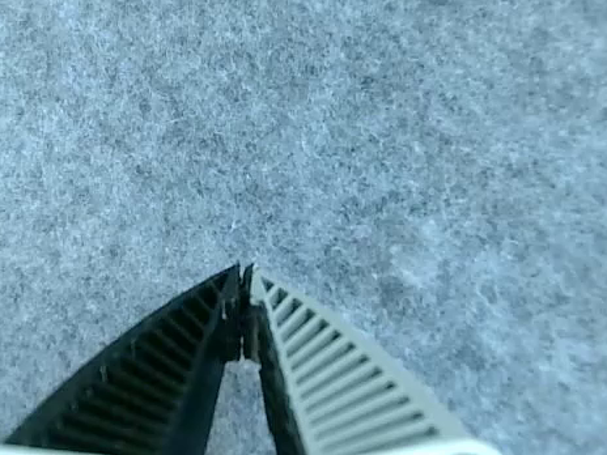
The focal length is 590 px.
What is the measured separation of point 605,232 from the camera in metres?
0.170

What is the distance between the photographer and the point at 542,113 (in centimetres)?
17.1

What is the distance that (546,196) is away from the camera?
0.565 feet

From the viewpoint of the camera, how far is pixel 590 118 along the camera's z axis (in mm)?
169

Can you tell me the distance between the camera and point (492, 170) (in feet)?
0.572

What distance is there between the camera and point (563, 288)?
17.3 cm

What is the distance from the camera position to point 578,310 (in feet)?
0.567

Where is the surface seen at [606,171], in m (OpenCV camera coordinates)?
(0.083, -0.015, 0.169)

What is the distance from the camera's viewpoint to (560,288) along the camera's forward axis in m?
0.173

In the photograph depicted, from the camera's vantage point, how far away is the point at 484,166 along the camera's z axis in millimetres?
175
